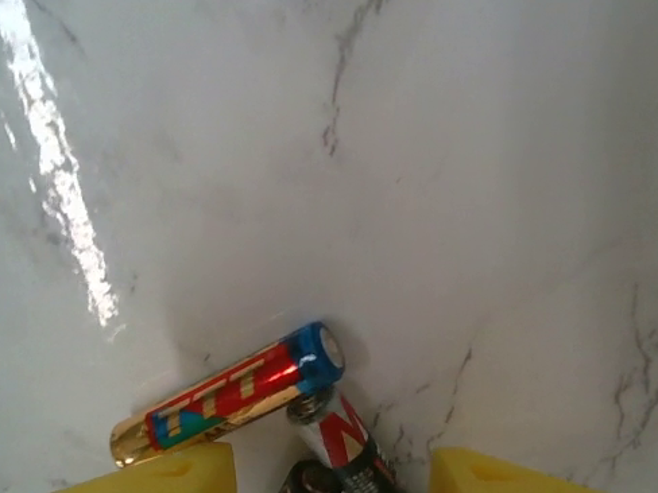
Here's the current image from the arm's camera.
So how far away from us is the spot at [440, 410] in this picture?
about 9.5 cm
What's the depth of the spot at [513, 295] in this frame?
about 8.6 cm
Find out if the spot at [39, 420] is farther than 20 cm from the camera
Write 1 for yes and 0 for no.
0
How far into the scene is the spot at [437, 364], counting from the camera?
about 9.1 cm
